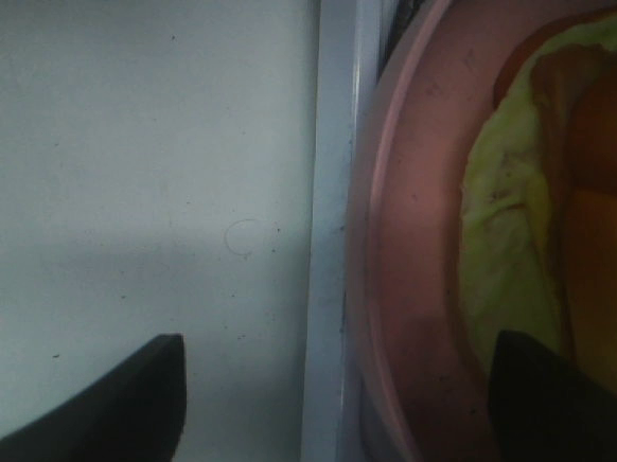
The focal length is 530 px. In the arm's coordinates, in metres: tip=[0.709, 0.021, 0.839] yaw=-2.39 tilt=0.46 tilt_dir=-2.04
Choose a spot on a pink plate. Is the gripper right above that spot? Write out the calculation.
Pink plate: pixel (404, 327)
Where the gripper would land: (231, 268)
Gap right in the picture ≈ 0.035 m
Gap up in the picture ≈ -0.005 m
Picture right, in the arm's axes = (cos(yaw), sin(yaw)) = (cos(-2.39), sin(-2.39)) = (-0.731, -0.683)
Picture up, in the arm's axes = (-sin(yaw), cos(yaw)) = (0.683, -0.731)
Move = gap right · picture right + gap up · picture up = 0.035 · (-0.731, -0.683) + (-0.005) · (0.683, -0.731) = (-0.029, -0.020) m
Target = tip + move = (0.709, 0.021) + (-0.029, -0.020) = (0.680, 0.001) m
Distance to move = √((-0.029)² + (-0.020)²) = 0.035 m
Lined up (within 0.02 m)? 0.035 ≥ 0.02, so no
